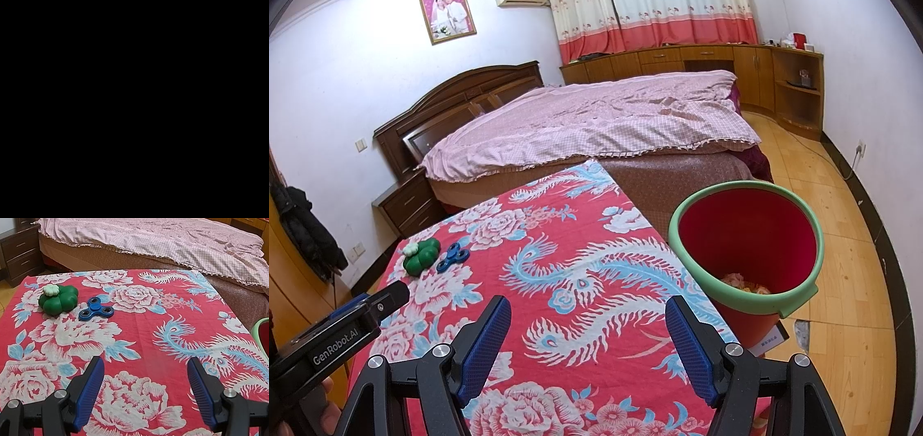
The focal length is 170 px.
**Which is nearer in depth, the spot at (140, 259) or the green clover toy at (58, 300)?**
green clover toy at (58, 300)

**Compute the depth difference, the spot at (160, 229) minus the blue spinner at (95, 310). Use mm. Roughly is fine. Number only.**
812

**What's the range from the camera to the spot at (249, 222)? Use mm. Roughly is fine. Number only.**
1983

**how about the spot at (39, 370), is it farther than 100 millimeters from the camera
Return a boolean.**
True

